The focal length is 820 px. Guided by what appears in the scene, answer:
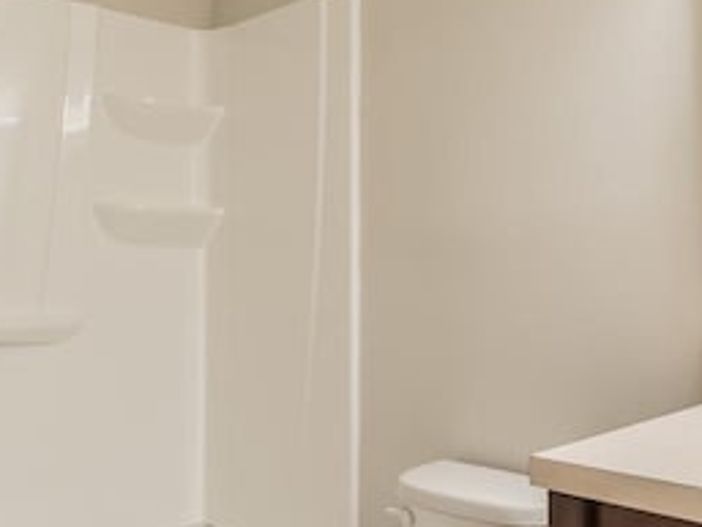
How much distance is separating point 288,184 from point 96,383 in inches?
30.8

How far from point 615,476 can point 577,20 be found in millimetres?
1053

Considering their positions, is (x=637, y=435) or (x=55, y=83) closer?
(x=637, y=435)

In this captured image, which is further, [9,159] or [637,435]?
[9,159]

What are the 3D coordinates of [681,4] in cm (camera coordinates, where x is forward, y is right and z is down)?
(149, 63, -49)

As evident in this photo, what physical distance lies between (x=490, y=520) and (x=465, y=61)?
1.04m

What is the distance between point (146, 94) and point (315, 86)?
0.58 metres

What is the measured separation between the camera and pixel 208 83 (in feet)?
8.94

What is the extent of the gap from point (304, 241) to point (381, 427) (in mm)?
556

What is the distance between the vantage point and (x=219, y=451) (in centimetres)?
262

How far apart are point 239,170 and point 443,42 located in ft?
2.80

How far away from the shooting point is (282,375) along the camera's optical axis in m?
2.40

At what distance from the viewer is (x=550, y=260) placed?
5.64 ft

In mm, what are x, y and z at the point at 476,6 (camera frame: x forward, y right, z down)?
(1904, 298, -594)

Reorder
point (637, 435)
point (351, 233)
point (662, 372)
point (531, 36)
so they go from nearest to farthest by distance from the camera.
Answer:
point (637, 435) < point (662, 372) < point (531, 36) < point (351, 233)

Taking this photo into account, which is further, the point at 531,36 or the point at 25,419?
the point at 25,419

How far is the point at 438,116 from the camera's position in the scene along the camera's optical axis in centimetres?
200

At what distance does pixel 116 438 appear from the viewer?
99.5 inches

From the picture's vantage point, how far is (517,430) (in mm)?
1789

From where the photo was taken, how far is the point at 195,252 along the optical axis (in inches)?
106

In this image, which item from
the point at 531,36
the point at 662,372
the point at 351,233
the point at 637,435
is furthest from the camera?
the point at 351,233

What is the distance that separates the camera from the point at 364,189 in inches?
86.7

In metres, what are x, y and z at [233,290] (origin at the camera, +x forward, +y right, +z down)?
(2.59, -0.33, 0.08)
